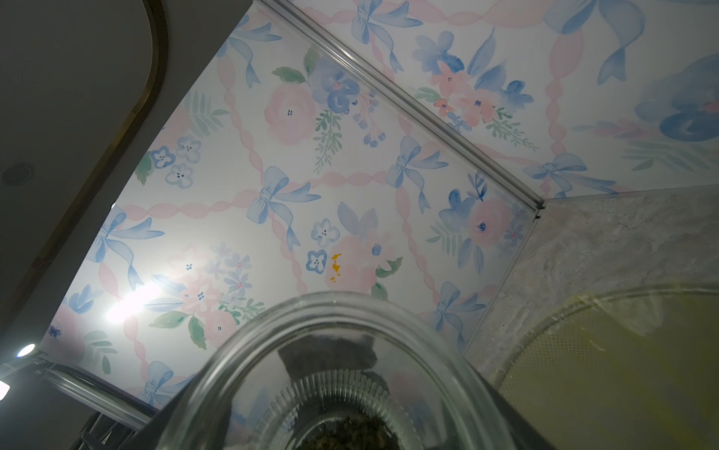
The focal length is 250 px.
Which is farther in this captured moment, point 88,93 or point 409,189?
point 88,93

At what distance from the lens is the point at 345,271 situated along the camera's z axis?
2.218ft

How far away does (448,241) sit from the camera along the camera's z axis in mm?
730

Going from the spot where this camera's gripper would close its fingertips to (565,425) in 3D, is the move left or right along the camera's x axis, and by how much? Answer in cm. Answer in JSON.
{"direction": "right", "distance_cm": 21.5}

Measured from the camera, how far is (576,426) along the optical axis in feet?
0.794

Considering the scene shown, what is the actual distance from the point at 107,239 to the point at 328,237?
0.512m

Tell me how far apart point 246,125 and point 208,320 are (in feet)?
1.519

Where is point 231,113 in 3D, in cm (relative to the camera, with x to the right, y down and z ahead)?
(-27.7, -25.7, 62.4)

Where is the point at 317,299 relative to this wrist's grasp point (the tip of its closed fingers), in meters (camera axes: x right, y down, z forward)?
(-0.008, -0.032, -0.026)

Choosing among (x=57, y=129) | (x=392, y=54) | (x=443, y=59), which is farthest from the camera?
(x=57, y=129)

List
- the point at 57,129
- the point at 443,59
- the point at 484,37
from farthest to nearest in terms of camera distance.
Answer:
1. the point at 57,129
2. the point at 443,59
3. the point at 484,37

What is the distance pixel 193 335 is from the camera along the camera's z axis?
0.626 meters

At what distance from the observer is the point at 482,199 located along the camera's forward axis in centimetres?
74.3

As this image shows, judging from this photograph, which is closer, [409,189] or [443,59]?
[443,59]

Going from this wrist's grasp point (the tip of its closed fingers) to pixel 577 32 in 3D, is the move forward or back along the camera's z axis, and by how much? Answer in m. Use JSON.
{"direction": "forward", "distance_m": 0.268}

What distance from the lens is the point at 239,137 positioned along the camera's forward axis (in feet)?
2.054

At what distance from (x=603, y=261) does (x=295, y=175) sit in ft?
2.244

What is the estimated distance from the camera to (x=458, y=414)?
8.3 centimetres

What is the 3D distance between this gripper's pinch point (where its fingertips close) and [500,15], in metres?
0.537

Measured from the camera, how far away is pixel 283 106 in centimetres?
64.9

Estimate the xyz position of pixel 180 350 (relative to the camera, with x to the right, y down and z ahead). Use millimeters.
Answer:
(-407, 289, 626)

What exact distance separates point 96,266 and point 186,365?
0.998 feet

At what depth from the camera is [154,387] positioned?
0.629 meters

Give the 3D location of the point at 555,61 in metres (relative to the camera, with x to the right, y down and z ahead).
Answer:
(0.346, -0.249, 0.410)

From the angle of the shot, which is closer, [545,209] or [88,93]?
[545,209]

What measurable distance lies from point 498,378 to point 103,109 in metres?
2.112

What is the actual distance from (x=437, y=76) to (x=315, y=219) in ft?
1.396
